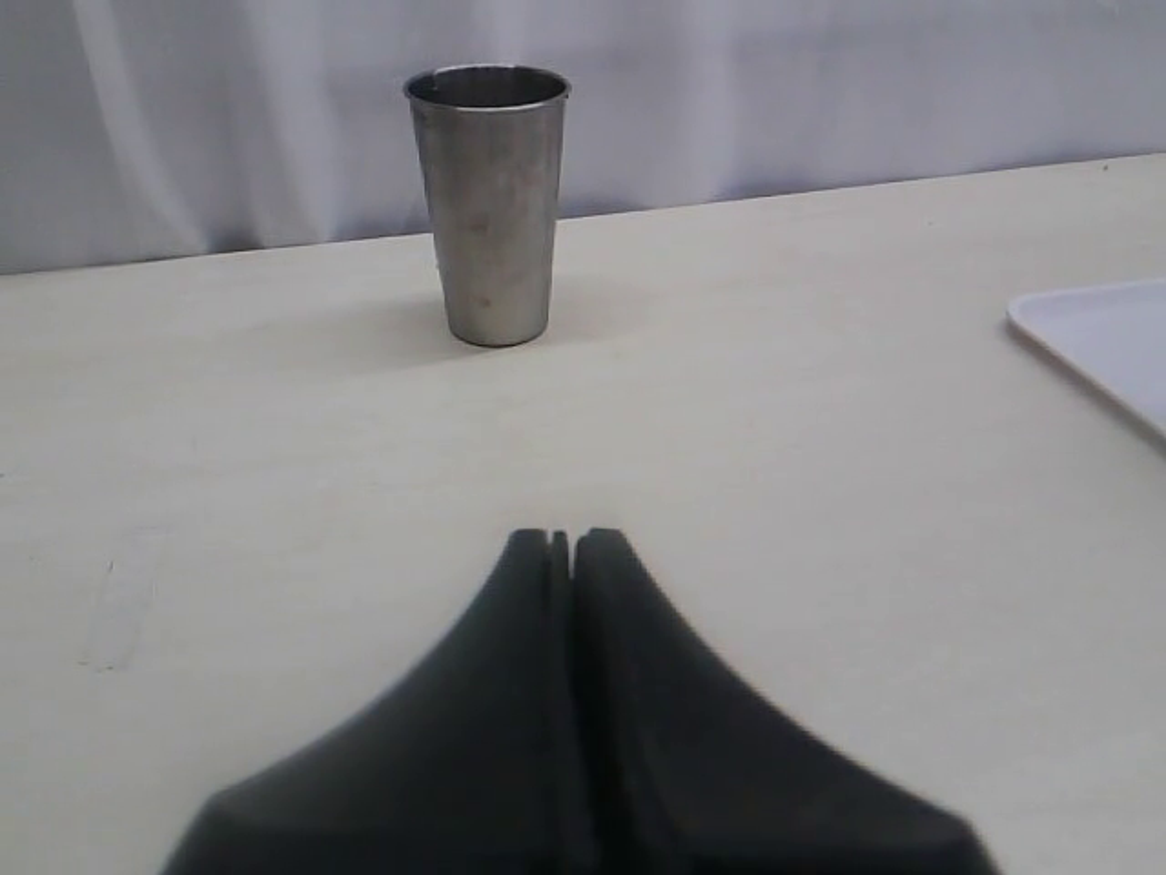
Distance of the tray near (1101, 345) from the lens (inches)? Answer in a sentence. In camera coordinates, the tray near (1101, 345) has a depth of 20.6 inches.
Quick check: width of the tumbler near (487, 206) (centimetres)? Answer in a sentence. For the tumbler near (487, 206), the width is 7.2 centimetres.
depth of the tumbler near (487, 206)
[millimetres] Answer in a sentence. In camera coordinates, the tumbler near (487, 206) has a depth of 470 millimetres.
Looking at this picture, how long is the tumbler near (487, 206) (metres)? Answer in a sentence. The overall length of the tumbler near (487, 206) works out to 0.160 metres.
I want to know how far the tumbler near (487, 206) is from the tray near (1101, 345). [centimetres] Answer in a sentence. The distance from the tumbler near (487, 206) to the tray near (1101, 345) is 36.0 centimetres.
